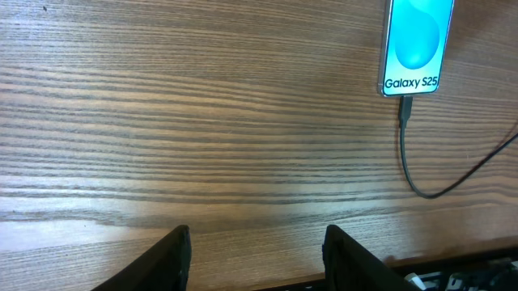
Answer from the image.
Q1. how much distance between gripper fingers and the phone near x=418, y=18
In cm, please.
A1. 26.2 cm

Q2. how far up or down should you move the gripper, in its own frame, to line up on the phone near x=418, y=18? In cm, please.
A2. up 7.2 cm

